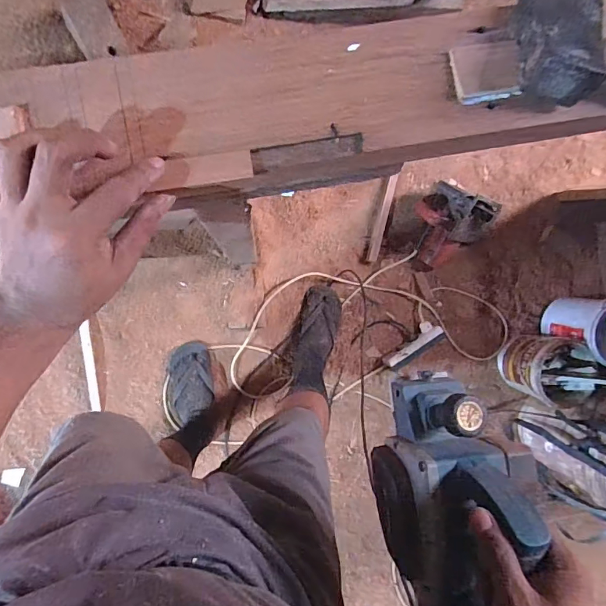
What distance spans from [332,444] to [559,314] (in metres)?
0.755

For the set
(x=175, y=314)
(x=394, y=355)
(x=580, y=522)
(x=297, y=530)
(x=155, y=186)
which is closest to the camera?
(x=155, y=186)

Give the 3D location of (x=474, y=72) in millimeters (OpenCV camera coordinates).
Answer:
(138, -185, 363)

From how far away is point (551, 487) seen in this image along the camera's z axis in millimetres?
1257

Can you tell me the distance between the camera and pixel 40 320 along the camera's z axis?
0.303 metres

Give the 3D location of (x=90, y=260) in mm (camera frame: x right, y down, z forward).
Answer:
(-148, -29, 304)

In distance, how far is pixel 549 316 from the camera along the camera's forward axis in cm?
131.7

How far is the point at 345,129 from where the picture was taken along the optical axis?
357mm

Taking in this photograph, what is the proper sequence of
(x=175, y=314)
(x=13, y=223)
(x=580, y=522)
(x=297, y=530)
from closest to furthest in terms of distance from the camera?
(x=13, y=223) < (x=297, y=530) < (x=175, y=314) < (x=580, y=522)

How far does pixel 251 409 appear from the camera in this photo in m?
1.231

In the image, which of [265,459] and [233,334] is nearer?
[265,459]

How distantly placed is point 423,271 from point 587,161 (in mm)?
605

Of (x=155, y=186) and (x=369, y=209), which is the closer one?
(x=155, y=186)

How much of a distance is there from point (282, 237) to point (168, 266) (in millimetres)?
295

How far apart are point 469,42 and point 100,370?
43.24 inches

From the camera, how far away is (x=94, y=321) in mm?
1108

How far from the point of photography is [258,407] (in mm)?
1235

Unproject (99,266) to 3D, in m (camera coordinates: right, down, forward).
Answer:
(-0.145, -0.026, 0.311)

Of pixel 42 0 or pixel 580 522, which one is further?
pixel 580 522

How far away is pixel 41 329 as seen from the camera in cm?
30.4

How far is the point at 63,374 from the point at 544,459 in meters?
1.337

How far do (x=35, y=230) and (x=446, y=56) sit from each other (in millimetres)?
337

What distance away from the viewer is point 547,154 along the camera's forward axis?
4.298 ft
